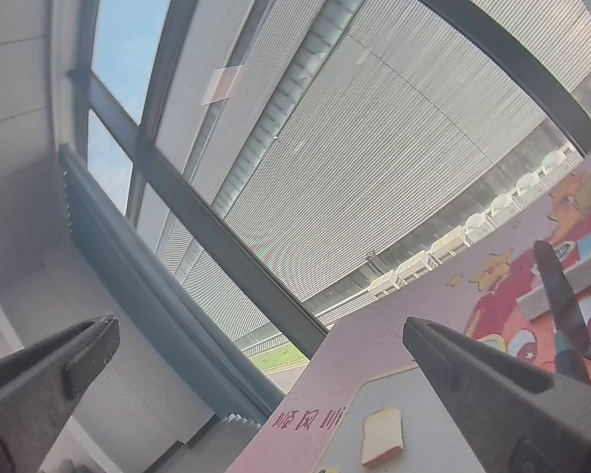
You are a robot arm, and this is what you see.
### I'd like the distance from the camera to the point at x=413, y=270. Tell me briefly.
4.0 feet, roughly.

### Along the viewing direction, how far away is the point at x=1, y=91? Tell me briefly.
Around 4.2 feet.

### Depth to the point at x=42, y=5, please. Tell me briefly.
Around 3.6 feet.

### distance camera the point at x=177, y=401
Tell me briefly.
Somewhere near 10.3 feet.

